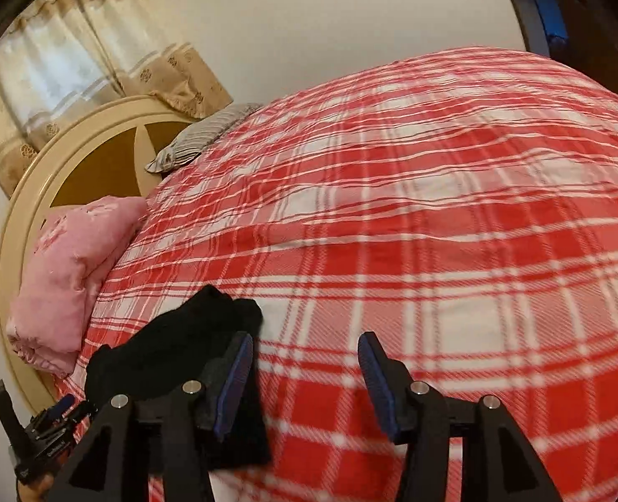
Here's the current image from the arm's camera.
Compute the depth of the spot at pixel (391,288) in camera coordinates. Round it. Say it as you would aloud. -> Eighteen centimetres.
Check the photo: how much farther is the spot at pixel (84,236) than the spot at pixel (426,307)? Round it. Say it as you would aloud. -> Twenty-eight centimetres.
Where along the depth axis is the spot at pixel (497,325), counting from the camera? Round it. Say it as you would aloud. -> Thirteen centimetres.
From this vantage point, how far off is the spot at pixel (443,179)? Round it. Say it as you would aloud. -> Twenty-four centimetres.
